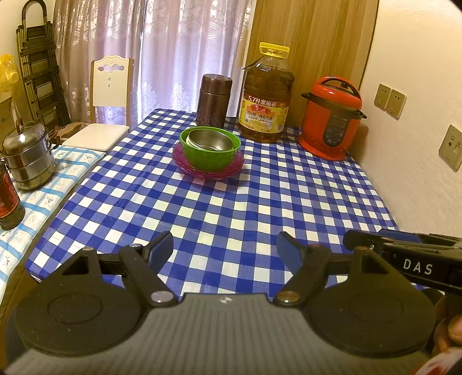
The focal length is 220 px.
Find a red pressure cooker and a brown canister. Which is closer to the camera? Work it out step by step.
Red pressure cooker: at (332, 118), depth ≈ 62.2 cm
Brown canister: at (213, 101), depth ≈ 72.2 cm
Compare the depths: 62.2 < 72.2
Answer: red pressure cooker
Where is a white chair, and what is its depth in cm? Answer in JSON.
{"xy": [110, 95], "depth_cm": 135.6}
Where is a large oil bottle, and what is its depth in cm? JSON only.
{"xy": [265, 95], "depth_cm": 64.1}
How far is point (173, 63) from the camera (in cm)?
148.5
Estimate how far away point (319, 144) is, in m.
0.705
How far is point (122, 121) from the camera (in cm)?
174.2
